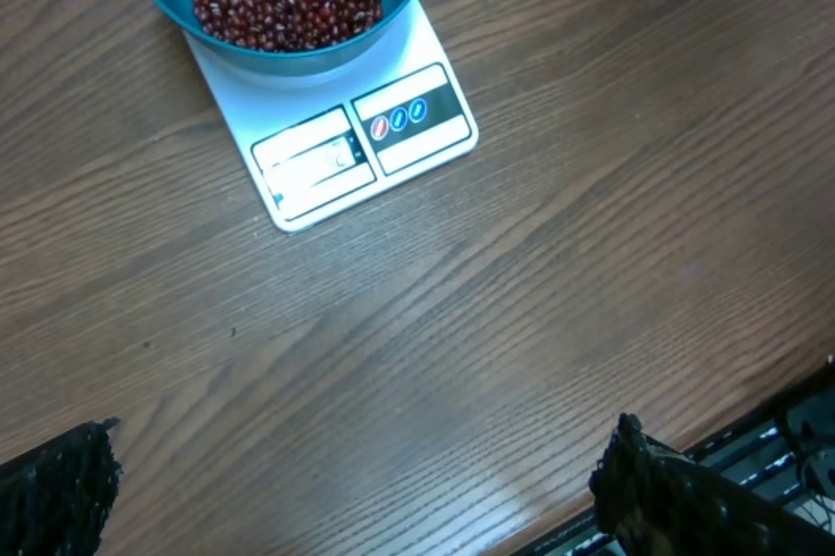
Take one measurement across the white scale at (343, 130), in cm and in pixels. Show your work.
True size ≈ 15.1 cm
Edge pixels: (234, 137), (438, 42)
Apparent size = √((438 − 234)² + (137 − 42)²) = 225 px
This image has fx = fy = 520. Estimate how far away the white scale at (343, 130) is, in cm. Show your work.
Depth = focal length × true size / apparent size = 520 × 15.1 / 225 = 34.9 cm
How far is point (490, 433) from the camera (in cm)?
35.2
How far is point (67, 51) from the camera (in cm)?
35.1
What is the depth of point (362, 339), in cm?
35.1
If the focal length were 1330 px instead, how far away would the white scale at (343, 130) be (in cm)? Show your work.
Depth = focal length × true size / apparent size = 1330 × 15.1 / 225 = 89.3 cm
